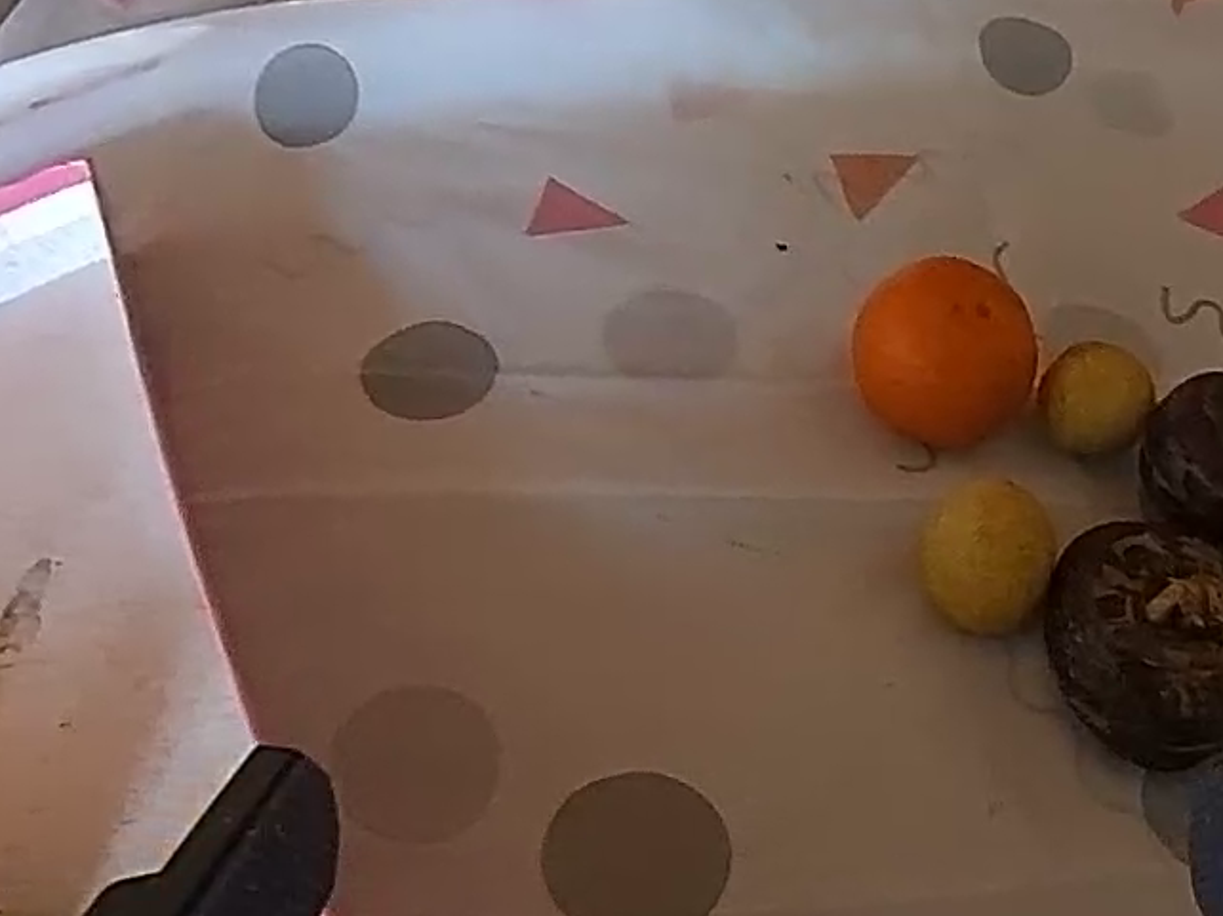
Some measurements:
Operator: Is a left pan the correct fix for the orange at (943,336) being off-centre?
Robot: No
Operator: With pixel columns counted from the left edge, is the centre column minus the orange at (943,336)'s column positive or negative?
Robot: Negative
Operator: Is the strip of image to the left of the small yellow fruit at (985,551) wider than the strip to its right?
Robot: Yes
